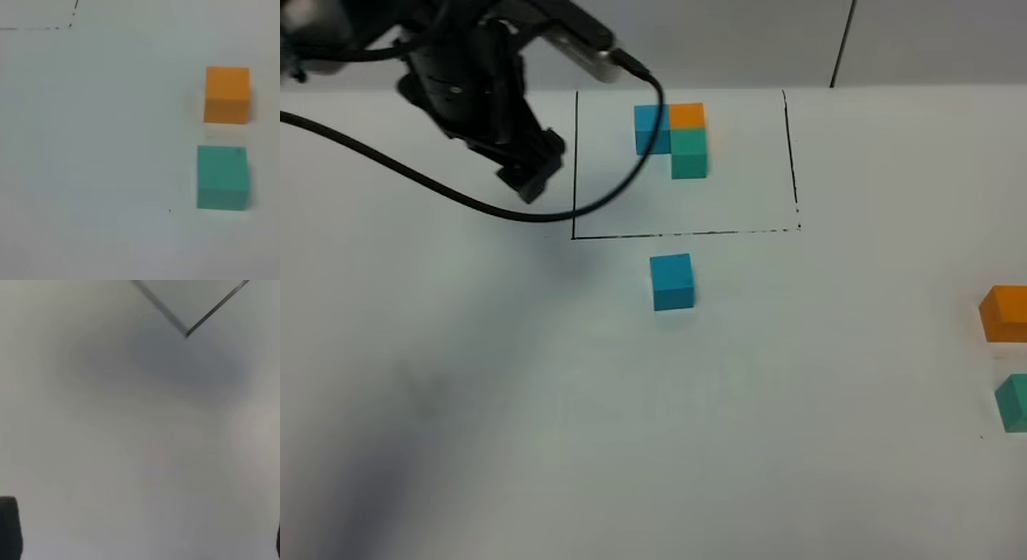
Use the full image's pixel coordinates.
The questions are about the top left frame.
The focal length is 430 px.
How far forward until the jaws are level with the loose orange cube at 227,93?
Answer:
I'd say 0.28 meters.
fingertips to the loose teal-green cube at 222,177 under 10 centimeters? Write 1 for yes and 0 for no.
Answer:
0
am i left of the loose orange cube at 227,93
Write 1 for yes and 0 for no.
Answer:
1
